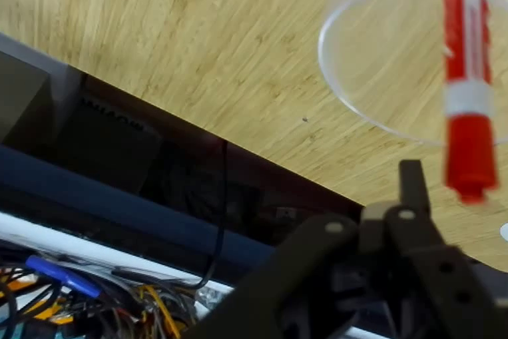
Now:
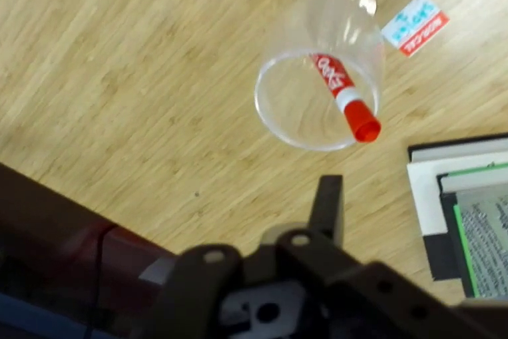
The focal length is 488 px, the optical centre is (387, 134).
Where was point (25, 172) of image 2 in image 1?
[126, 89]
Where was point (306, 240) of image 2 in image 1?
on the gripper
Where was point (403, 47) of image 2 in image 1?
out of view
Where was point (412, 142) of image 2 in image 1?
out of view
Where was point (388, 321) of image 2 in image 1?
on the gripper
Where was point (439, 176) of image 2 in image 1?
out of view
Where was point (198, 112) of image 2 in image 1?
[290, 28]
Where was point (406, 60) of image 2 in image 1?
out of view
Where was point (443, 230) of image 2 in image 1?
out of view
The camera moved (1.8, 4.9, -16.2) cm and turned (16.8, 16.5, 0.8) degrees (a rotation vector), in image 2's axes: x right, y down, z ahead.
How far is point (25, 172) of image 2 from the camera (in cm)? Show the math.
In image 1: (126, 89)
Lens distortion: small
Corrected for the turn = (126, 89) rotated by (-16.8, -16.5, -0.8) degrees = (-103, 247)
Parallax in x = -103 − 25 = -128 px
Pixels from centre = -103 − 387 = -490 px
Depth = (focal length × move right − pixels from centre × move ahead) / parallax = (488 × 1.8 − (-490) × (-16.2)) / (-128) = (878.4 − 7938) / (-128) = -7059.6 / (-128) = 55.2 cm
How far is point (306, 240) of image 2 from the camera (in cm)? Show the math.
In image 1: it moves with the camera, so can't triangulate
Depth ≈ 11.5 cm
